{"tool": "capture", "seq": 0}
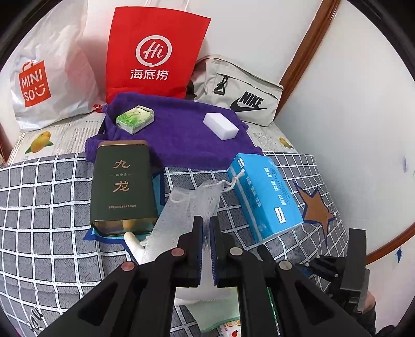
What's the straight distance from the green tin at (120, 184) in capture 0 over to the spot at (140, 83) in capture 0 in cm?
distance from the green tin at (120, 184) in capture 0 to the spot at (140, 83) in capture 0 is roughly 30.4 cm
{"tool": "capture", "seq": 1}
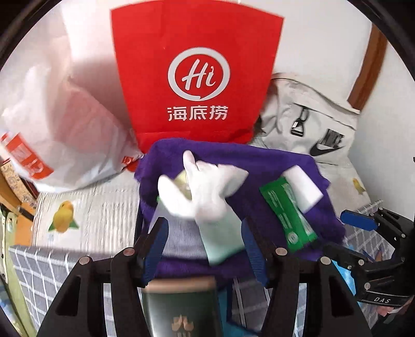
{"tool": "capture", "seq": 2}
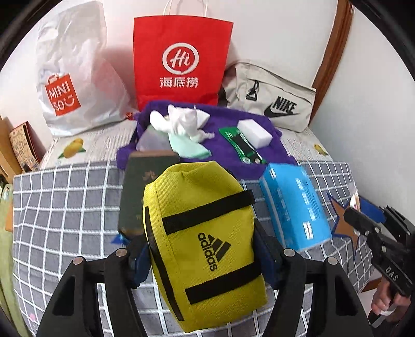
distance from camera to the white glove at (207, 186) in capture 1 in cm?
The scene depth at the white glove at (207, 186) in capture 1 is 20.5 cm.
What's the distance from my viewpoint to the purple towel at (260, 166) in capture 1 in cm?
The image puts the purple towel at (260, 166) in capture 1 at a depth of 29.4 cm.
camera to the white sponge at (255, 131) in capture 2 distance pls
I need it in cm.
The white sponge at (255, 131) in capture 2 has a depth from the camera of 35.4 cm.
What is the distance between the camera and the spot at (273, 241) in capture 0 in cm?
From where the picture was taken, the spot at (273, 241) in capture 0 is about 25.6 cm away.
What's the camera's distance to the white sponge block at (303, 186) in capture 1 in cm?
The distance from the camera to the white sponge block at (303, 186) in capture 1 comes out to 24.6 cm.
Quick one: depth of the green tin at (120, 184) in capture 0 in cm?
The depth of the green tin at (120, 184) in capture 0 is 16.4 cm.
